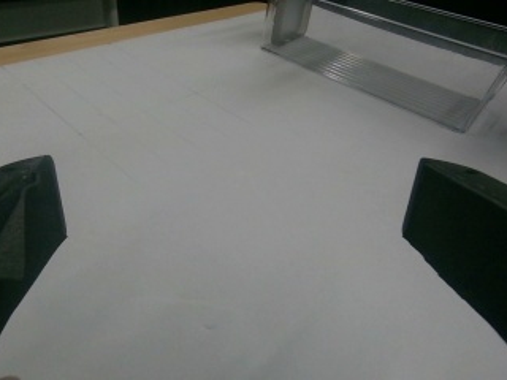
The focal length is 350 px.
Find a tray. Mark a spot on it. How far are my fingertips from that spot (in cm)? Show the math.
Where the fingertips would meet: pixel (232, 175), depth ~ 10.8 cm
Tray: pixel (395, 75), depth ~ 42.4 cm
Forward = object depth - fingertip depth = 42.4 - 10.8 = 31.6 cm
Right of the fingertips ~ 21.6 cm
Down from the fingertips ~ -13.8 cm
Total distance = sqrt(forward**2 + right**2 + down**2) = sqrt(31.6**2 + 21.6**2 + (-13.8)**2) = 40.7 cm
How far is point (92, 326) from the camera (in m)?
0.16
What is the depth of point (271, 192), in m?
0.24
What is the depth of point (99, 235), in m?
0.20
